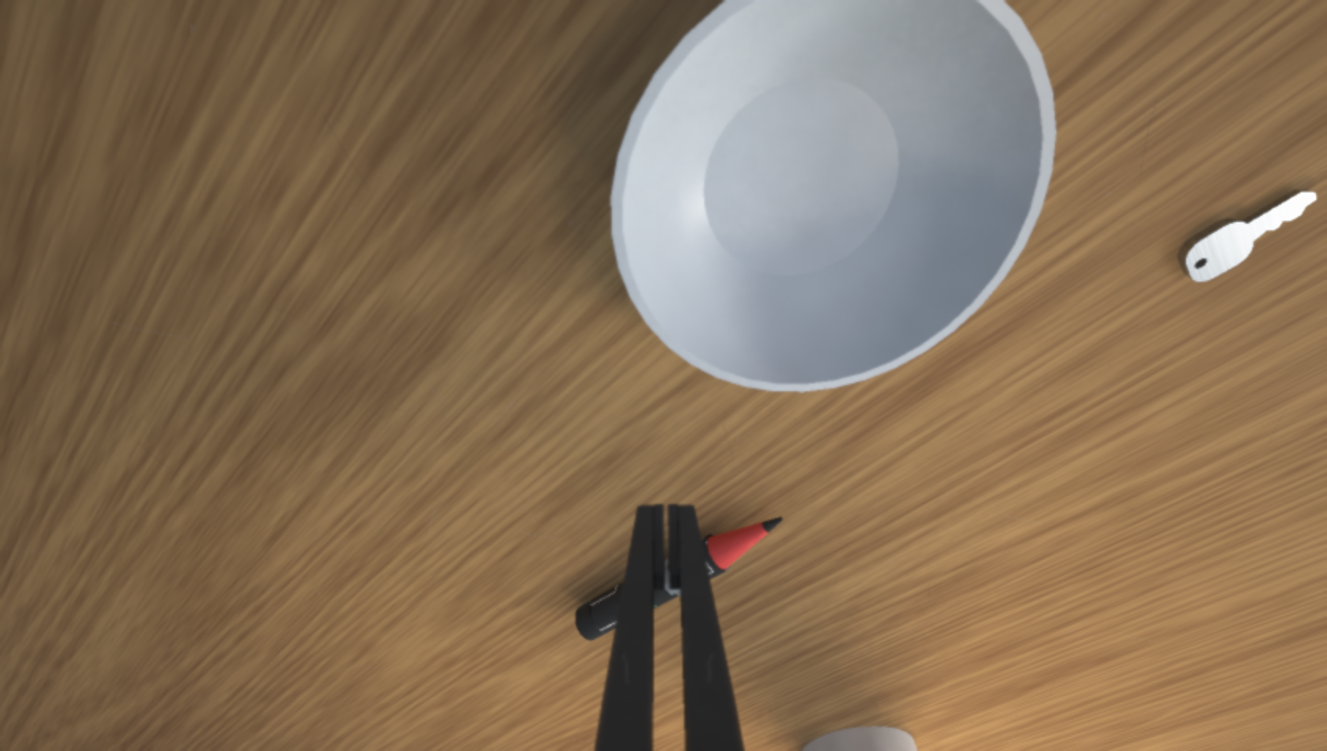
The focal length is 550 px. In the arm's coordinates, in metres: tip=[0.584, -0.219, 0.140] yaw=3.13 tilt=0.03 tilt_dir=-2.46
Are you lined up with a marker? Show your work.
Marker: at (719, 559)
Where the gripper would land: (657, 328)
Gap right in the image ≈ 0.026 m
Gap up in the image ≈ -0.118 m
Image right, in the arm's axes = (cos(yaw), sin(yaw)) = (cos(3.13), sin(3.13)) = (-1.000, 0.012)
Image up, in the arm's axes = (-sin(yaw), cos(yaw)) = (-0.012, -1.000)
Move = gap right · image right + gap up · image up = 0.026 · (-1.000, 0.012) + (-0.118) · (-0.012, -1.000) = (-0.025, 0.118) m
Goal = tip + move = (0.584, -0.219) + (-0.025, 0.118) = (0.559, -0.101) m
Length of the move = √((-0.025)² + 0.118²) = 0.121 m
Lined up (within 0.02 m)? 0.121 ≥ 0.02, so no
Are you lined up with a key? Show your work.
Key: at (1237, 237)
Where the gripper would land: (657, 328)
Gap right in the image ≈ 0.195 m
Gap up in the image ≈ 0.032 m
Image right, in the arm's axes = (cos(yaw), sin(yaw)) = (cos(3.13), sin(3.13)) = (-1.000, 0.012)
Image up, in the arm's axes = (-sin(yaw), cos(yaw)) = (-0.012, -1.000)
Move = gap right · image right + gap up · image up = 0.195 · (-1.000, 0.012) + 0.032 · (-0.012, -1.000) = (-0.195, -0.030) m
Goal = tip + move = (0.584, -0.219) + (-0.195, -0.030) = (0.389, -0.249) m
Length of the move = √((-0.195)² + (-0.030)²) = 0.197 m
Lined up (within 0.02 m)? 0.197 ≥ 0.02, so no
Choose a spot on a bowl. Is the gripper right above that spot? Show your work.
Bowl: at (831, 183)
Where the gripper would land: (657, 328)
Gap right in the image ≈ 0.054 m
Gap up in the image ≈ 0.053 m
Image right, in the arm's axes = (cos(yaw), sin(yaw)) = (cos(3.13), sin(3.13)) = (-1.000, 0.012)
Image up, in the arm's axes = (-sin(yaw), cos(yaw)) = (-0.012, -1.000)
Move = gap right · image right + gap up · image up = 0.054 · (-1.000, 0.012) + 0.053 · (-0.012, -1.000) = (-0.055, -0.052) m
Goal = tip + move = (0.584, -0.219) + (-0.055, -0.052) = (0.529, -0.271) m
Length of the move = √((-0.055)² + (-0.052)²) = 0.076 m
Lined up (within 0.02 m)? 0.076 ≥ 0.02, so no
